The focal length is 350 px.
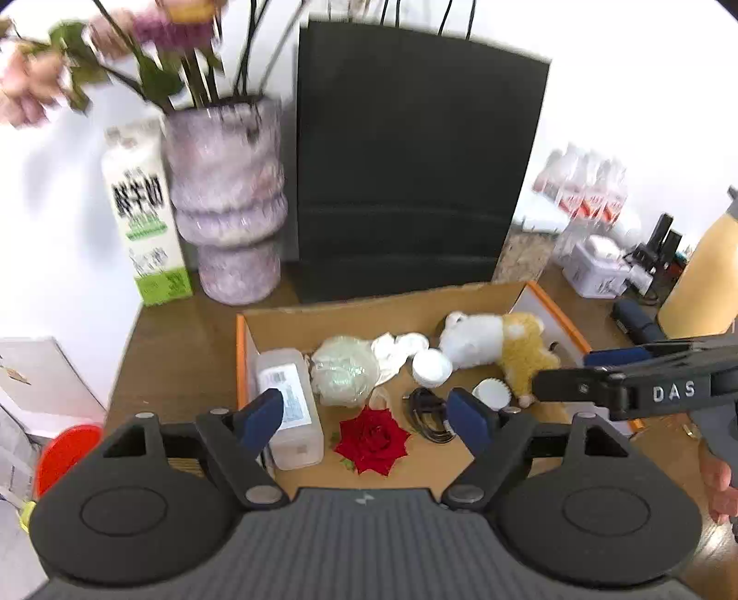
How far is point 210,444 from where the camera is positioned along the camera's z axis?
0.249 ft

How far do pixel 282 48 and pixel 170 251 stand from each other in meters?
0.272

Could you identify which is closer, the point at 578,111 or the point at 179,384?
the point at 179,384

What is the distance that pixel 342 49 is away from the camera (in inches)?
9.62

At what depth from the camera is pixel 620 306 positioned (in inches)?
17.49

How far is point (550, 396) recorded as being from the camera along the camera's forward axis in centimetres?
17.2

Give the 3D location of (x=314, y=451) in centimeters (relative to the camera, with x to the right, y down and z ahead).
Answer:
(-4.0, 11.2, 25.2)

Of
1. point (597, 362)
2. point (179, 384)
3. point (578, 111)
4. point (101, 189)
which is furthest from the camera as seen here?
point (578, 111)

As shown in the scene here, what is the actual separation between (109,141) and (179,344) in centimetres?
24.9

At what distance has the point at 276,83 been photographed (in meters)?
0.323

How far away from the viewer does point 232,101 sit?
0.257m

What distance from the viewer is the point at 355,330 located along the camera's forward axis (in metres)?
0.347

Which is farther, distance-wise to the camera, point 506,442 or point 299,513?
point 506,442

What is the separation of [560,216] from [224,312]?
47.0 cm

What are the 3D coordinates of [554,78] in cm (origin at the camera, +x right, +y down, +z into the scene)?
(27.2, -33.3, 35.9)

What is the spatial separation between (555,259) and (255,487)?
0.612 meters

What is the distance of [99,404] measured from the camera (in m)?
0.676

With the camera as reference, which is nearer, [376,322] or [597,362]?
[597,362]

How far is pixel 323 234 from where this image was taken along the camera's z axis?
369 mm

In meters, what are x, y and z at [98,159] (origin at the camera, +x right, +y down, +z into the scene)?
(-0.371, -0.206, 0.334)

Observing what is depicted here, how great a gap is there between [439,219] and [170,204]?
1.007 feet

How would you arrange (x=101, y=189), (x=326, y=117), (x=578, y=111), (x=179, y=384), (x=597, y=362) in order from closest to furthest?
(x=597, y=362)
(x=326, y=117)
(x=179, y=384)
(x=101, y=189)
(x=578, y=111)

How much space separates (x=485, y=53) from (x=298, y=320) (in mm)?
324
